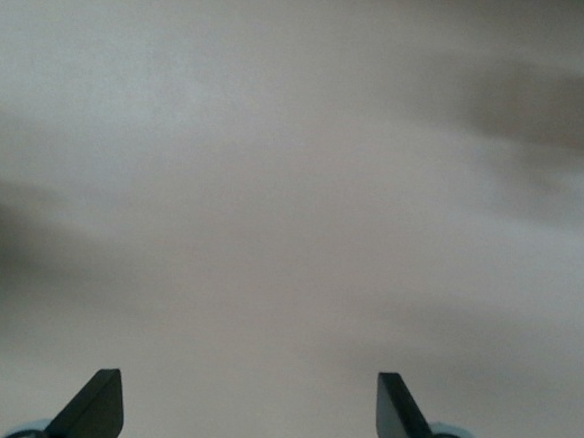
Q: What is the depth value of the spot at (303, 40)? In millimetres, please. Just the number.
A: 577
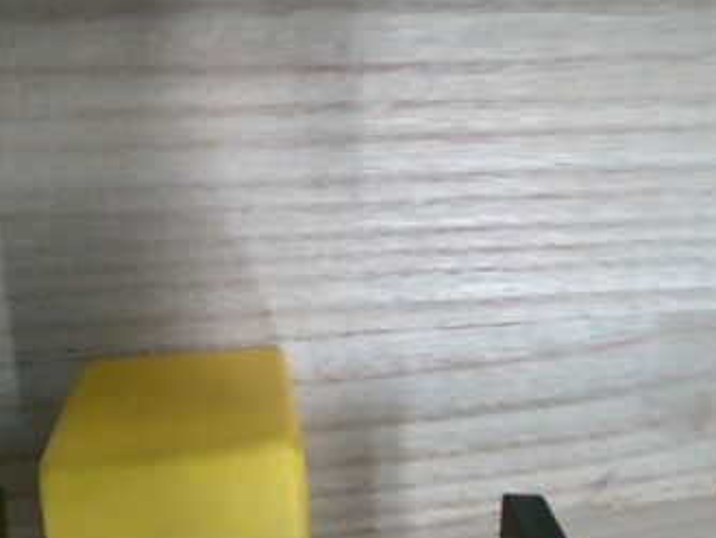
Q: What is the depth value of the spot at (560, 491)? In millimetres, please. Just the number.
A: 226
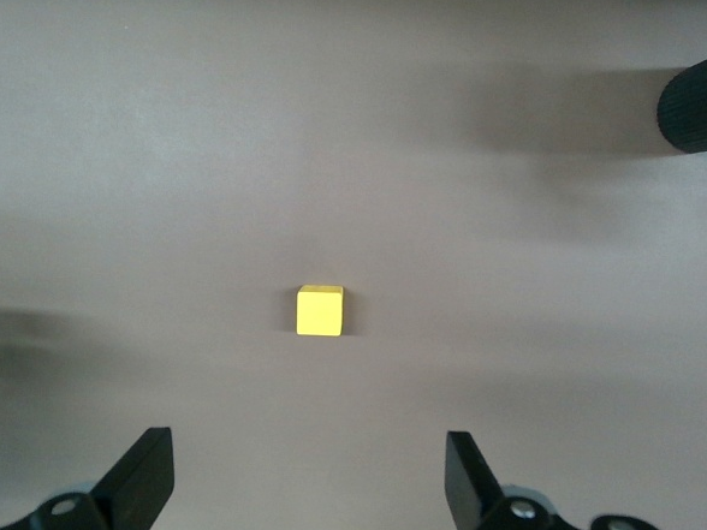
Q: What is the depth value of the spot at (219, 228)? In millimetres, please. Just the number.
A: 561
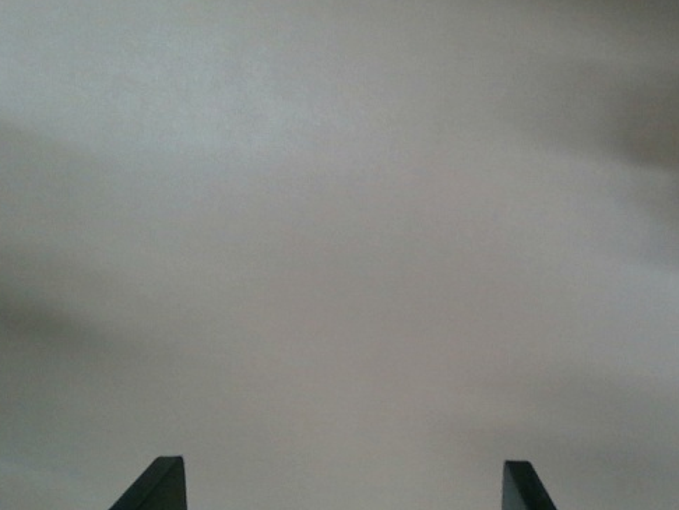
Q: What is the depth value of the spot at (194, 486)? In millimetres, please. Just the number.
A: 653
